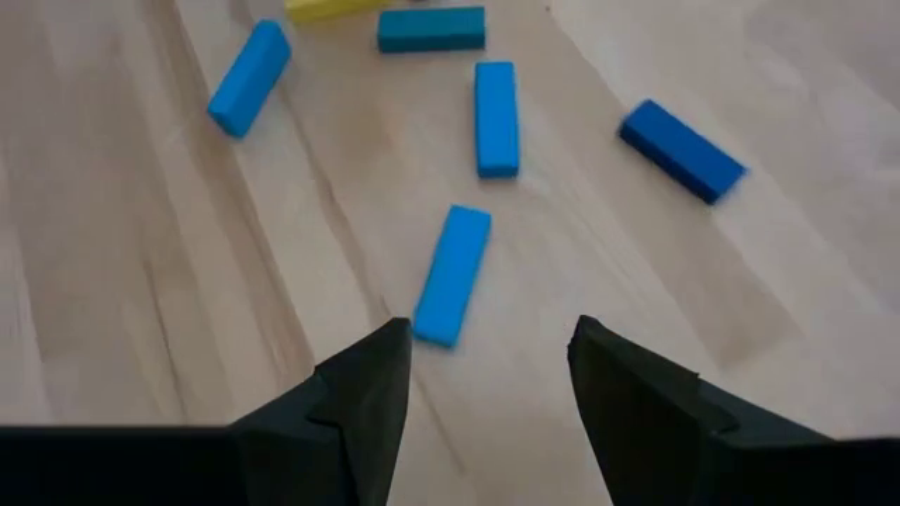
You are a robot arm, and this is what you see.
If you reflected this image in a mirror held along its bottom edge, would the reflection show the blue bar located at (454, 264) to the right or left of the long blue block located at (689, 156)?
left
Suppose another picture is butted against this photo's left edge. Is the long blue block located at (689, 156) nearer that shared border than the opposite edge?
no
